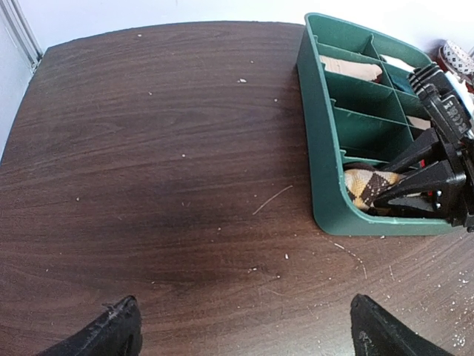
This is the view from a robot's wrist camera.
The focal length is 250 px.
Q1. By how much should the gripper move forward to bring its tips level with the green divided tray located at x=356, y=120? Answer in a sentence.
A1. The axial distance from the jaws to the green divided tray is 0.195 meters.

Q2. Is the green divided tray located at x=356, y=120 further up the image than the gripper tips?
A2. Yes.

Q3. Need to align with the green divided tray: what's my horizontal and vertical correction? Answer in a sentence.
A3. The lateral and vertical move bringing the gripper in line with the green divided tray is 0.120 meters to the right and 0.046 meters up.

